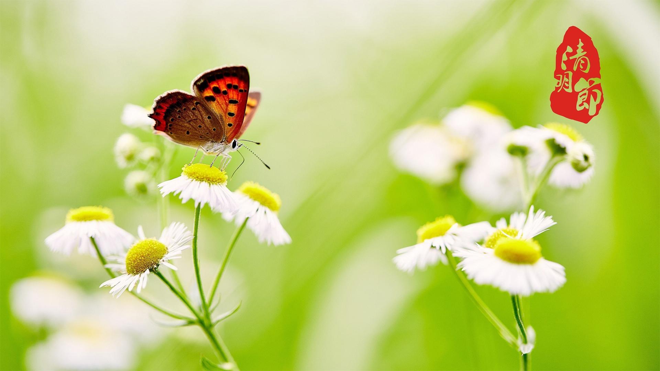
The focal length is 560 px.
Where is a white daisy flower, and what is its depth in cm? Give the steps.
Position in the image: (515, 257)
Edges: (458, 264), (561, 265)
Size in the image = sqrt((561 - 458)^2 + (265 - 264)^2) = 103 px
Real size: about 1.7 cm
Depth = focal length * real size / size in the image = 560 * 1.7 / 103 = 9.2 cm
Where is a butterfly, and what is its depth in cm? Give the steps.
Position in the image: (208, 111)
Edges: (154, 132), (259, 92)
Size in the image = sqrt((259 - 154)^2 + (132 - 92)^2) = 112 px
Real size: about 2.4 cm
Depth = focal length * real size / size in the image = 560 * 2.4 / 112 = 12.0 cm
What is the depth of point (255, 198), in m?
0.119
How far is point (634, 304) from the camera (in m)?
0.162
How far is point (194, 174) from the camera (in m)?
0.111
